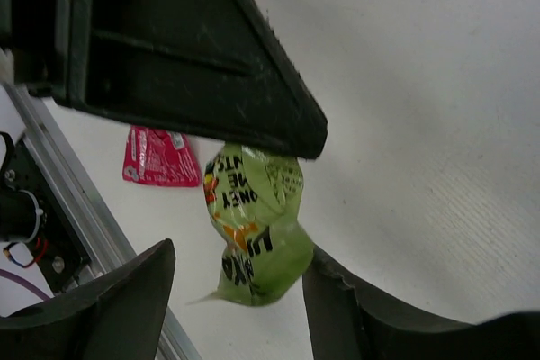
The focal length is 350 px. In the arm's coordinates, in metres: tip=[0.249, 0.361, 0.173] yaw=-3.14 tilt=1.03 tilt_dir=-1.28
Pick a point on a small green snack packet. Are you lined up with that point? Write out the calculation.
Small green snack packet: at (256, 226)
Going straight down, the gripper lands at: (327, 245)
Offset right in the image ≈ 0.020 m, ignoring height (the point only appears left of the landing spot because of the viewpoint)
Offset up in the image ≈ 0.009 m
Image right, in the arm's axes = (cos(yaw), sin(yaw)) = (cos(-3.14), sin(-3.14)) = (-1.000, -0.002)
Image up, in the arm's axes = (-sin(yaw), cos(yaw)) = (0.002, -1.000)
Move = offset right · image right + offset up · image up = 0.020 · (-1.000, -0.002) + 0.009 · (0.002, -1.000) = (-0.020, -0.009) m
Goal = tip + move = (0.249, 0.361) + (-0.020, -0.009) = (0.229, 0.352) m
Length of the move = √((-0.020)² + (-0.009)²) = 0.022 m
Lined up (within 0.02 m)? 0.022 ≥ 0.02, so no
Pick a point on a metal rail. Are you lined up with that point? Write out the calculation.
Metal rail: at (99, 242)
Going straight down, the gripper lands at: (327, 245)
Offset right in the image ≈ -0.273 m
Offset up in the image ≈ -0.001 m
Image right, in the arm's axes = (cos(yaw), sin(yaw)) = (cos(-3.14), sin(-3.14)) = (-1.000, -0.002)
Image up, in the arm's axes = (-sin(yaw), cos(yaw)) = (0.002, -1.000)
Move = offset right · image right + offset up · image up = -0.273 · (-1.000, -0.002) + (-0.001) · (0.002, -1.000) = (0.273, 0.002) m
Goal = tip + move = (0.249, 0.361) + (0.273, 0.002) = (0.522, 0.363) m
Length of the move = √(0.273² + 0.002²) = 0.273 m
Lined up (within 0.02 m)? 0.273 ≥ 0.02, so no
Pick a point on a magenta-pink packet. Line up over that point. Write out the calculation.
Magenta-pink packet: at (157, 157)
Going straight down, the gripper lands at: (327, 245)
Offset right in the image ≈ -0.166 m
Offset up in the image ≈ 0.085 m
Image right, in the arm's axes = (cos(yaw), sin(yaw)) = (cos(-3.14), sin(-3.14)) = (-1.000, -0.002)
Image up, in the arm's axes = (-sin(yaw), cos(yaw)) = (0.002, -1.000)
Move = offset right · image right + offset up · image up = -0.166 · (-1.000, -0.002) + 0.085 · (0.002, -1.000) = (0.166, -0.085) m
Goal = tip + move = (0.249, 0.361) + (0.166, -0.085) = (0.415, 0.276) m
Length of the move = √(0.166² + (-0.085)²) = 0.186 m
Lined up before the move (within 0.02 m)? 0.186 ≥ 0.02, so no
